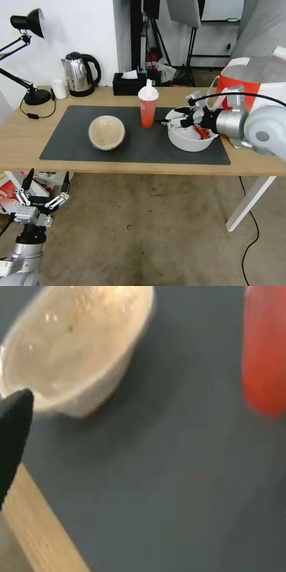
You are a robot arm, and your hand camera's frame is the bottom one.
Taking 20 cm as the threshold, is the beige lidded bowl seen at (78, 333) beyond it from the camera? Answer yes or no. yes
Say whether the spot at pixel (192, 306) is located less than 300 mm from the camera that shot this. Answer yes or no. no
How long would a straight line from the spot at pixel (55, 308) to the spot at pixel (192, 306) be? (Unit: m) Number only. 0.192
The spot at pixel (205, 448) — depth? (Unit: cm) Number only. 35.6
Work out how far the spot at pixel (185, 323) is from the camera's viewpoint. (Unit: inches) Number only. 17.7
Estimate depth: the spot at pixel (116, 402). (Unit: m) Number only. 0.399
